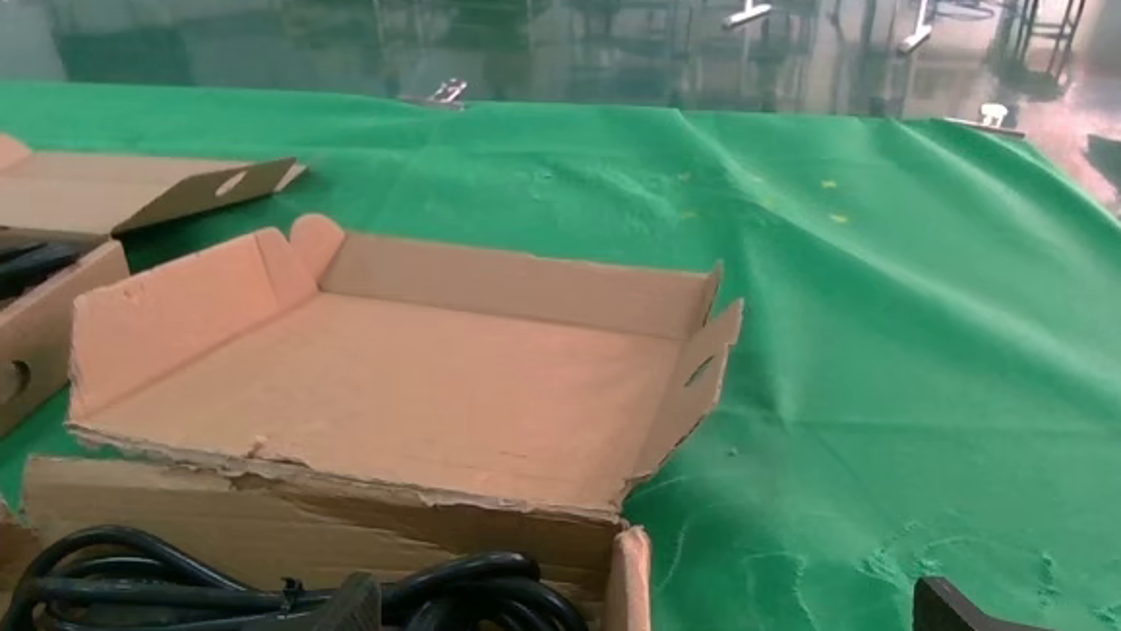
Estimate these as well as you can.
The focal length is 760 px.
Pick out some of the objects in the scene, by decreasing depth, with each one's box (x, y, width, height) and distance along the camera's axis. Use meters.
- open cardboard box: [0, 135, 304, 302], 0.524 m
- black power cable: [0, 242, 83, 58], 0.373 m

